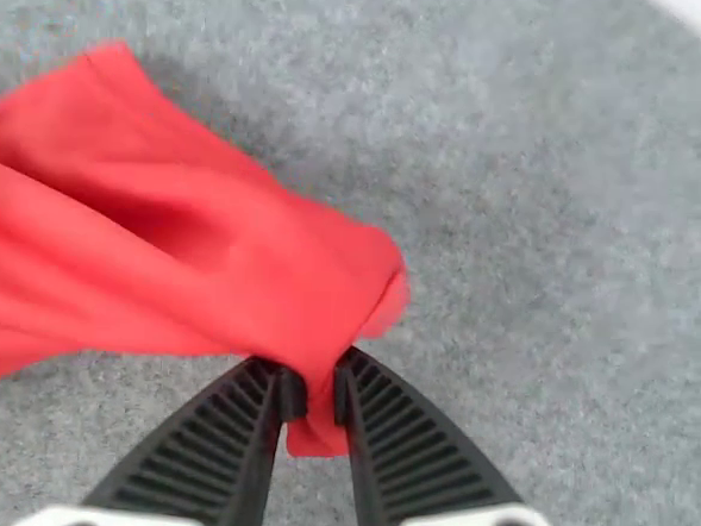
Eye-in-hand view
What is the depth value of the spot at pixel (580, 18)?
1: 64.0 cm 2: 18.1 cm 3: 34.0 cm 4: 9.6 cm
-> 3: 34.0 cm
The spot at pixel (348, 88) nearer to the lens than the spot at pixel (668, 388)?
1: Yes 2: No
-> 1: Yes
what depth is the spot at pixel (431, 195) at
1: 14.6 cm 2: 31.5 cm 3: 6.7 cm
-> 2: 31.5 cm
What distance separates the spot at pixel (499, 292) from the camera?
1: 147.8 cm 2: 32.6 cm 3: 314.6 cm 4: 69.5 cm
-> 2: 32.6 cm
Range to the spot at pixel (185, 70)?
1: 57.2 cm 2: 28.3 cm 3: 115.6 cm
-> 2: 28.3 cm
